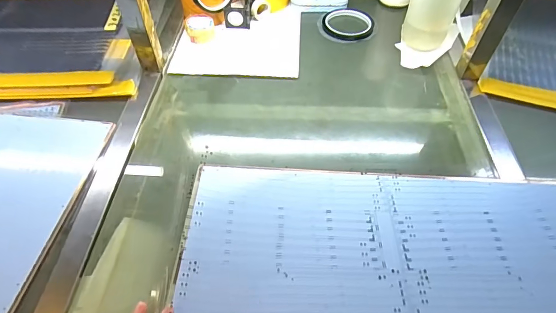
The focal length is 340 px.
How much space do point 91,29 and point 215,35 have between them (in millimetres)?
234

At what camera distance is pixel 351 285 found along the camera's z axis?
344mm

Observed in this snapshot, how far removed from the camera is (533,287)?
34.3 centimetres

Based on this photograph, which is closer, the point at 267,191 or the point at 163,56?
the point at 267,191

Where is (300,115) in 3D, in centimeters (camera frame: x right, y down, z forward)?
(3.3, -6.0, 50.2)

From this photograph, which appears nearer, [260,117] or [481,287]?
[481,287]

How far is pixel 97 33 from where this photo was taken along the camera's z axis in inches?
24.45

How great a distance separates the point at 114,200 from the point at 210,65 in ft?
0.884

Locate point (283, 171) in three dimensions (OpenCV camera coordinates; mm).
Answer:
(7, 19, 421)

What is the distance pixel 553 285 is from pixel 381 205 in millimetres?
176

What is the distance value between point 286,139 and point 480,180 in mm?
251

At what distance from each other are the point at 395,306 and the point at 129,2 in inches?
19.08

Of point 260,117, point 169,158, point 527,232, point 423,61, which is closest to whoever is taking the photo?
point 527,232

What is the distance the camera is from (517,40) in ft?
2.012

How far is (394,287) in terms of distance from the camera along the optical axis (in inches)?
13.60

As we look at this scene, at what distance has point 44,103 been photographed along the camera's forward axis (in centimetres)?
50.4

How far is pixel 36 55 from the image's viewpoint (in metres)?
0.580

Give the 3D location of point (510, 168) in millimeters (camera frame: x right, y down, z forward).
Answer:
(296, 15, 442)

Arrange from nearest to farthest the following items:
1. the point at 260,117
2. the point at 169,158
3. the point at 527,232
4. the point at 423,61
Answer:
the point at 527,232
the point at 169,158
the point at 260,117
the point at 423,61

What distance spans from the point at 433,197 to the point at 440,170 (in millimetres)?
54

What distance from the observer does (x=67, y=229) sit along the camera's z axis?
38.3 centimetres

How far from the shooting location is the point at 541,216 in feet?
1.264

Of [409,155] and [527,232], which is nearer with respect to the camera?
[527,232]
